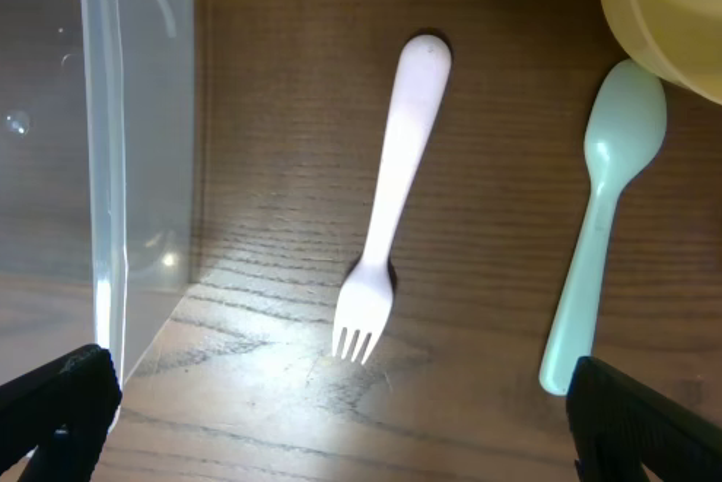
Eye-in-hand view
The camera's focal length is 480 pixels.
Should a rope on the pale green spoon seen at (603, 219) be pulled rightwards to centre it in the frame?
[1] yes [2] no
2
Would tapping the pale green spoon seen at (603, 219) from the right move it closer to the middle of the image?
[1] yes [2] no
1
